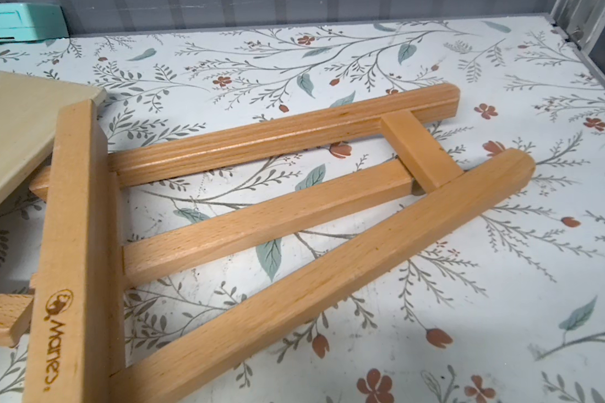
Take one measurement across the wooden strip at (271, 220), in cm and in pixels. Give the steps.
Real size ≈ 16.8 cm
Edge pixels: (124, 267), (411, 176)
Apparent size = sqrt((411 - 124)^2 + (267 - 176)^2) = 301 px
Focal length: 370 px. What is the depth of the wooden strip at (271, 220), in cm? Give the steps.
Depth = focal length * real size / apparent size = 370 * 16.8 / 301 = 20.7 cm
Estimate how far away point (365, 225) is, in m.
0.222
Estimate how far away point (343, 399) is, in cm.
16.5
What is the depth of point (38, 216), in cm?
23.5
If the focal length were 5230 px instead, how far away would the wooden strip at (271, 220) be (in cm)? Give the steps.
Depth = focal length * real size / apparent size = 5230 * 16.8 / 301 = 291.9 cm
